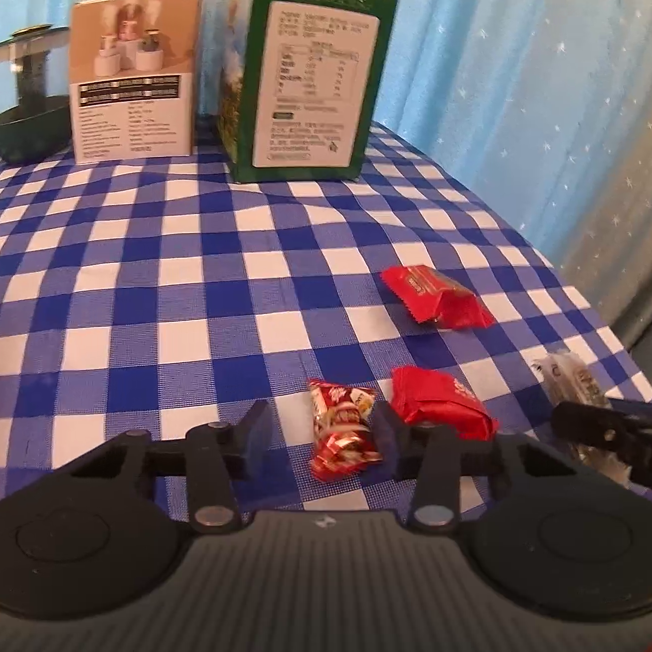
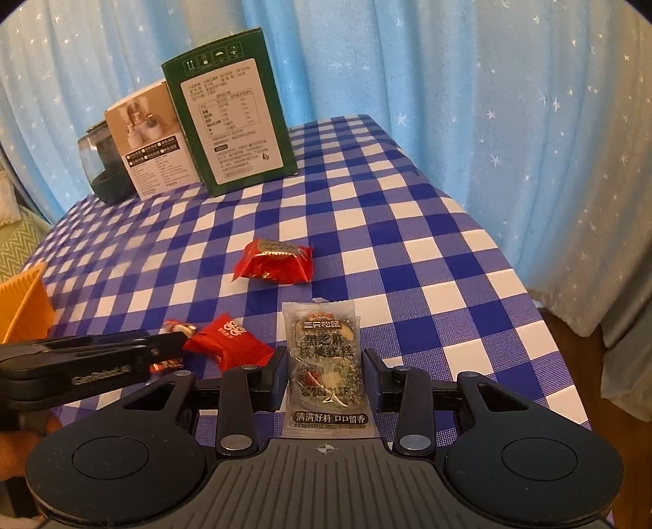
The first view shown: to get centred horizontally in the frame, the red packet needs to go left.
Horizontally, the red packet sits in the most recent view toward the left.
